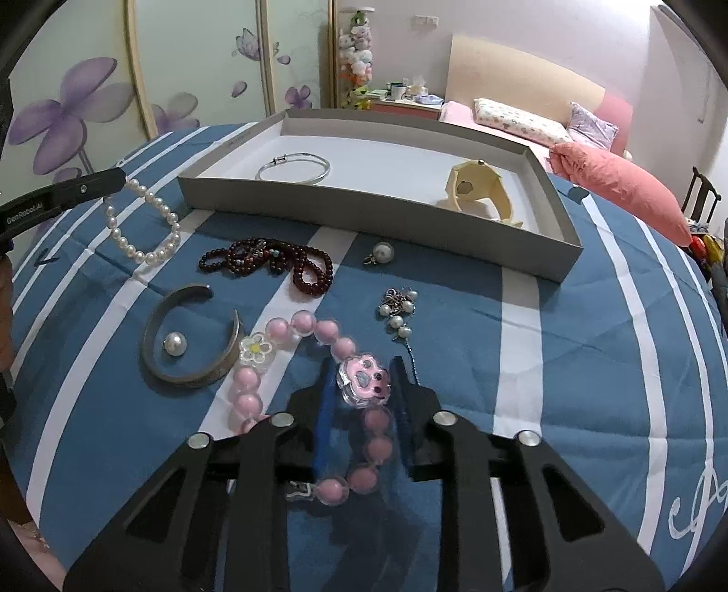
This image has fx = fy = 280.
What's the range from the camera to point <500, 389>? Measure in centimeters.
The depth of point <500, 389> is 12.1 cm.
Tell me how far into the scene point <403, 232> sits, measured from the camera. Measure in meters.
Along the camera's viewing axis, point <403, 232> is 0.177 m out.
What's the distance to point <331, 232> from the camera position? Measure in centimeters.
From the viewpoint of this photo, point <331, 232> is 19.0 cm away.
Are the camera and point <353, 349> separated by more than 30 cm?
no
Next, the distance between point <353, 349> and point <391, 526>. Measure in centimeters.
The Euclidean distance from point <353, 349> to point <391, 526> measures 8.3 cm.
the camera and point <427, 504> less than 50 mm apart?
no
